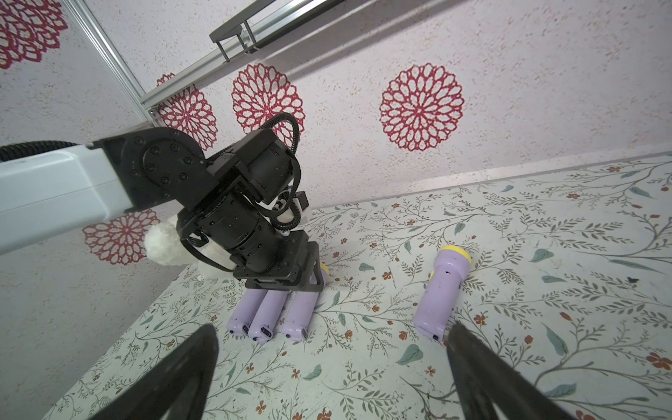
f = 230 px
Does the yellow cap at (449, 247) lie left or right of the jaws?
Right.
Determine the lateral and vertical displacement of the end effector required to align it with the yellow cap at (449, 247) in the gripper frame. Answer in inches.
6.6 inches right, 4.6 inches down.
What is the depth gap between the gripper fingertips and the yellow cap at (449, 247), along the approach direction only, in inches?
8.7 inches.
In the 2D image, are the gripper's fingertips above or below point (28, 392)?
Above.
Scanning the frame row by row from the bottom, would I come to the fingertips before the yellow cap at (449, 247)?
Yes.
